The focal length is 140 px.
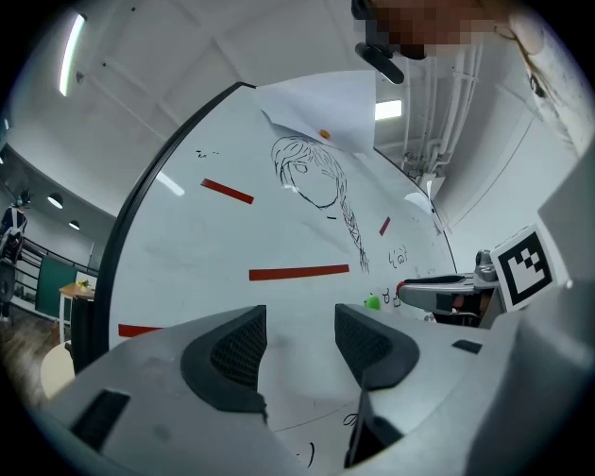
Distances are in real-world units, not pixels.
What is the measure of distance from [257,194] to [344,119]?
317 millimetres

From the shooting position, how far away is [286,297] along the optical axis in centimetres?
13.8

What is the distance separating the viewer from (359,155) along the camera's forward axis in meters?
0.373

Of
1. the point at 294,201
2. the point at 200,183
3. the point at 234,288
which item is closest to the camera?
the point at 234,288

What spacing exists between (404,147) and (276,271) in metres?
2.630

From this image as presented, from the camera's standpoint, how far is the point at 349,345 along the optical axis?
0.074 metres

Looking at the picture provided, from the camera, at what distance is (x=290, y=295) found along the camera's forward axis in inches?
5.53

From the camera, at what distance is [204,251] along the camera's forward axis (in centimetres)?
12.0

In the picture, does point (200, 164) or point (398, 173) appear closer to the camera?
point (200, 164)

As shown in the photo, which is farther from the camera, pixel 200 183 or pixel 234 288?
pixel 200 183

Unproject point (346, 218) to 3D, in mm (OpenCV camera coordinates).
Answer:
(79, -32, 224)

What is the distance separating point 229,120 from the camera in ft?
0.652

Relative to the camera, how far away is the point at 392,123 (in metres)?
1.671

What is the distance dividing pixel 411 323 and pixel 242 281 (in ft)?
0.429

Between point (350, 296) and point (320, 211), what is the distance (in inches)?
4.94

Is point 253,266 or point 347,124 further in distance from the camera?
point 347,124

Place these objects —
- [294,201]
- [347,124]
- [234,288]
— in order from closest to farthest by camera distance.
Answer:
[234,288], [294,201], [347,124]

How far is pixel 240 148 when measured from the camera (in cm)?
18.5

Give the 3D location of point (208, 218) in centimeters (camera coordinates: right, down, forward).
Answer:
(-9.1, -2.0, 13.2)

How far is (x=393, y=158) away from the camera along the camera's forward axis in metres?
2.215

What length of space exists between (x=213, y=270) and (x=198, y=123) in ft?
0.790

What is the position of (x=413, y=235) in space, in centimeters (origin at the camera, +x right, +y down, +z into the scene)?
(33.0, -0.6, 34.0)

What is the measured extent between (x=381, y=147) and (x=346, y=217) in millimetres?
2862
